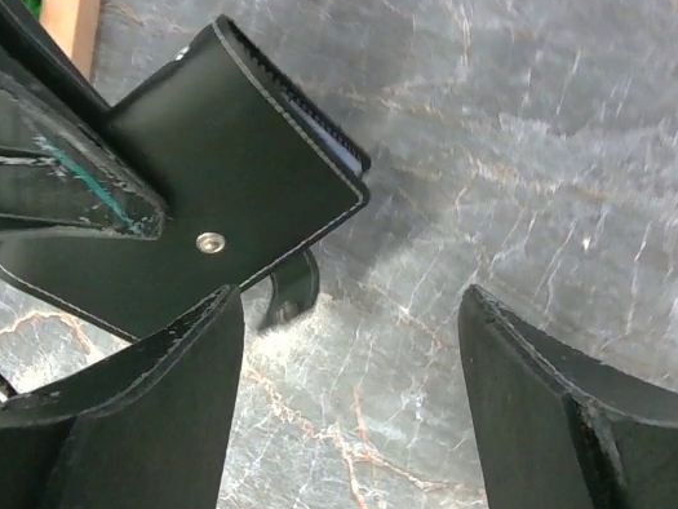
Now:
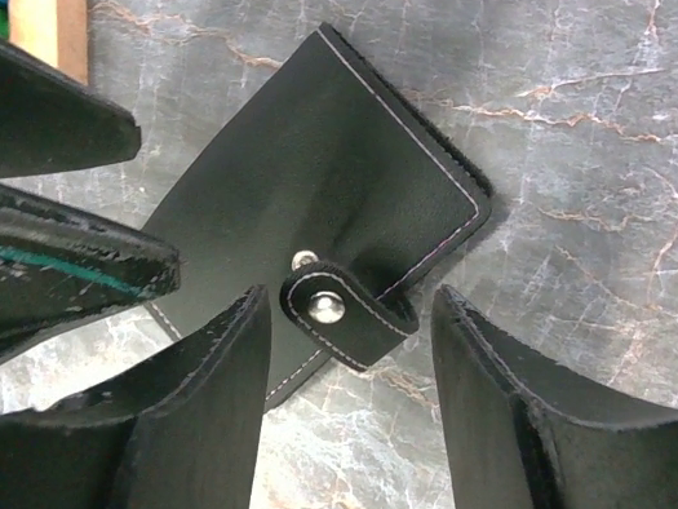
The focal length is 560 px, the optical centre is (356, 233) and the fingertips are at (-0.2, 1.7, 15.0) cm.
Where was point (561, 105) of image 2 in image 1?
[408, 98]
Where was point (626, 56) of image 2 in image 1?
[449, 71]
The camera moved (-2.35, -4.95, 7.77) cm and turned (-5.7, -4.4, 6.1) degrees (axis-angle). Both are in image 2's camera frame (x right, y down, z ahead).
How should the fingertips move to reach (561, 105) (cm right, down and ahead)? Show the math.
In image 1: (408, 98)
Lens distortion: small
With the camera's turn undone = (408, 98) rotated by (5.7, 4.4, -6.1) degrees = (436, 29)
Shift in x = 436 - 561 = -125 px
Pixels from centre = 436 - 356 = 80 px
Depth = (focal length * move right - pixels from centre * move ahead) / shift = (560 * (-2.35) - 80 * 7.77) / (-125) = (-1316 - 621.6) / (-125) = -1937.6 / (-125) = 15.5 cm
Right of the camera = (x - centre x) * depth / focal length = (561 - 356) * 15.5 / 560 = 5.7 cm
Down from the camera = (y - centre y) * depth / focal length = (105 - 233) * 15.5 / 560 = -3.5 cm
From the fingertips = (right, down, depth) - fingertips = (5.7, -3.5, 15.5) - (-0.2, 1.7, 15.0) = (5.9, -5.2, 0.5) cm
Between the fingers? no
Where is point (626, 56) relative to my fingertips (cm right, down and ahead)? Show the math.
In image 1: (449, 71)
Lens distortion: small
With the camera's turn undone = (449, 71) rotated by (5.7, 4.4, -6.1) degrees = (476, -6)
Shift in x = 476 - 626 = -150 px
Pixels from centre = 476 - 356 = 120 px
Depth = (focal length * move right - pixels from centre * move ahead) / shift = (560 * (-2.35) - 120 * 7.77) / (-150) = (-1316 - 932.4) / (-150) = -2248.4 / (-150) = 15.0 cm
Right of the camera = (x - centre x) * depth / focal length = (626 - 356) * 15.0 / 560 = 7.2 cm
Down from the camera = (y - centre y) * depth / focal length = (56 - 233) * 15.0 / 560 = -4.7 cm
From the fingertips = (right, down, depth) - fingertips = (7.2, -4.7, 15.0) - (-0.2, 1.7, 15.0) = (7.4, -6.4, 0.0) cm
Between the fingers? no
